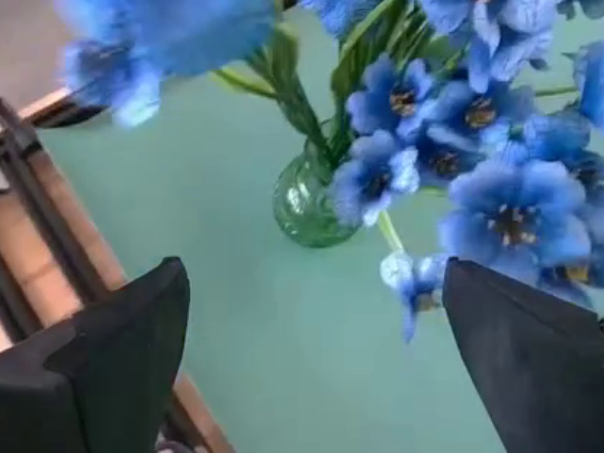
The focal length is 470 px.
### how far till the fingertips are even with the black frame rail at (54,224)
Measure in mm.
258

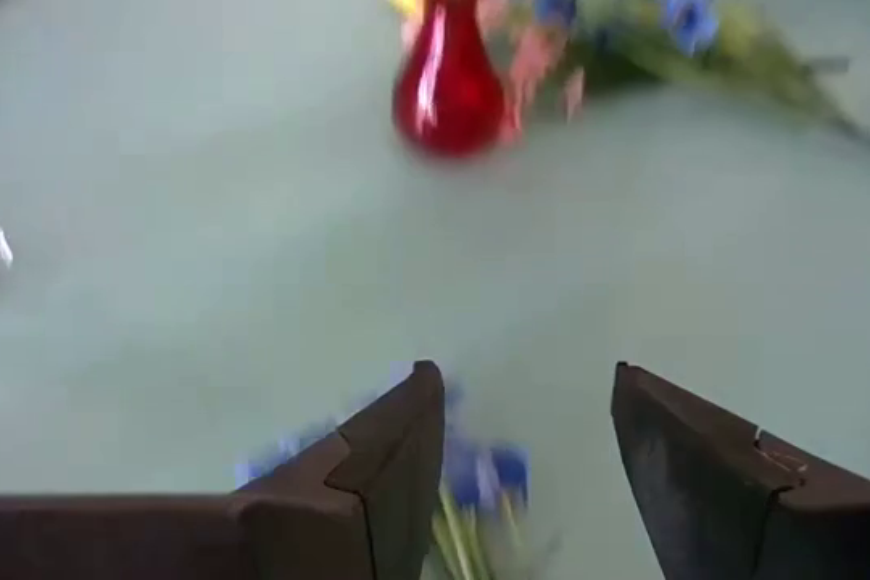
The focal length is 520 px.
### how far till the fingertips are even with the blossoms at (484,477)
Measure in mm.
89

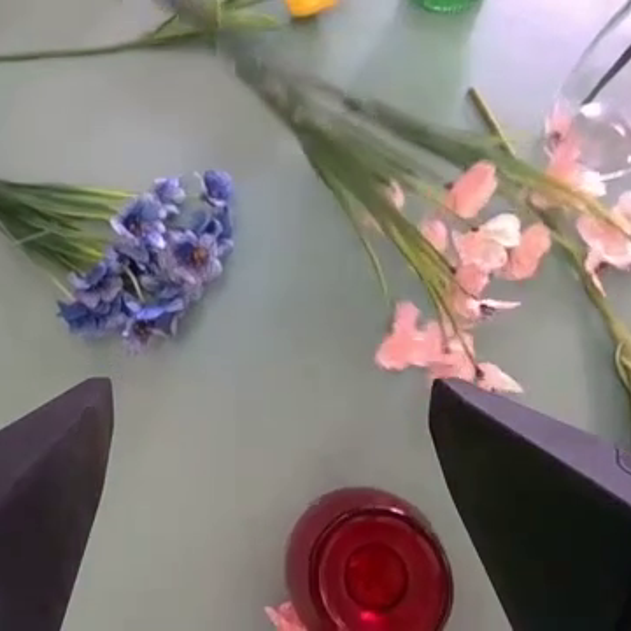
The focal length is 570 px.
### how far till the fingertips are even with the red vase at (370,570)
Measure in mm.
45

